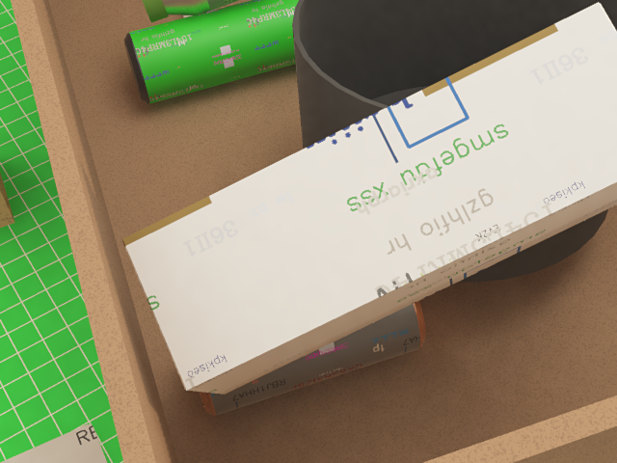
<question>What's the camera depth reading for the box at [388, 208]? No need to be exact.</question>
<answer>~43 cm.</answer>
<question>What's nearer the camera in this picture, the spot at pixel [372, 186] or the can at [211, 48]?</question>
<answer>The spot at pixel [372, 186].</answer>
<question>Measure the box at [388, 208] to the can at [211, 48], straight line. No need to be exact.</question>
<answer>~33 cm.</answer>
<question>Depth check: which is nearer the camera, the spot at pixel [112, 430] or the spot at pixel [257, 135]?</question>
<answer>The spot at pixel [112, 430].</answer>
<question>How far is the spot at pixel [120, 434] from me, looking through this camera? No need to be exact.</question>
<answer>~35 cm.</answer>
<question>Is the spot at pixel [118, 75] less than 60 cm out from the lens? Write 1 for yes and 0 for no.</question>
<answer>0</answer>
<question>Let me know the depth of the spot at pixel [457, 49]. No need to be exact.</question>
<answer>~70 cm.</answer>
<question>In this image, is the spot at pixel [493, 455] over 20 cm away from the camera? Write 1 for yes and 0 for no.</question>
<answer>1</answer>
